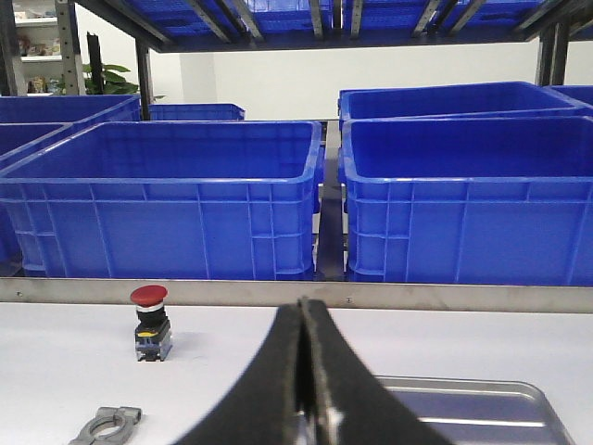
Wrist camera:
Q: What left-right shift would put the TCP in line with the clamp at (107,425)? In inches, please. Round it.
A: left by 7 in
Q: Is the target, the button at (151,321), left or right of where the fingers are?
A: left
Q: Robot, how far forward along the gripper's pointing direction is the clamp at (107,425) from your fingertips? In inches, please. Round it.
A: 8 in
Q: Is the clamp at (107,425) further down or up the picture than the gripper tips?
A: down
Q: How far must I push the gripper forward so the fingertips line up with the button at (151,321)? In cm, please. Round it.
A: 32 cm
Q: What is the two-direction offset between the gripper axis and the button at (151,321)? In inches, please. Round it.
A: left by 6 in, then down by 8 in
